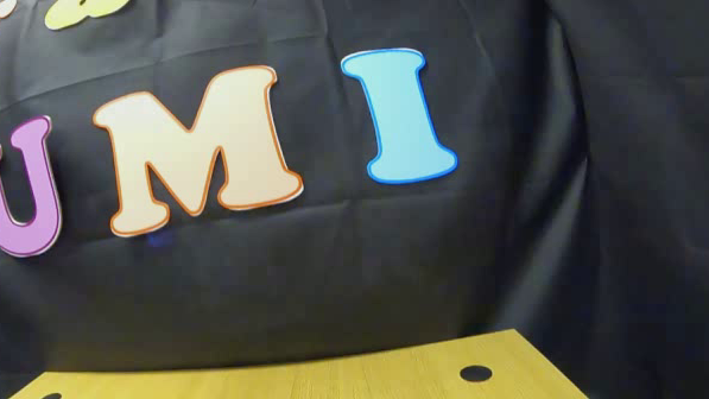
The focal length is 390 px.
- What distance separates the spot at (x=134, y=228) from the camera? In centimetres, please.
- about 62.5 cm
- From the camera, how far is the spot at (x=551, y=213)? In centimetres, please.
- about 73.1 cm
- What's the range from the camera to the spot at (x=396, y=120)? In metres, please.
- about 0.697 m
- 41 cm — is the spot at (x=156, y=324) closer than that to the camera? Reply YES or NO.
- NO
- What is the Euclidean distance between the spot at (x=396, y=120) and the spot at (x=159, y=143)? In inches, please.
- about 17.4 in
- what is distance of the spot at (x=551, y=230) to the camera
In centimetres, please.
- about 73.1 cm
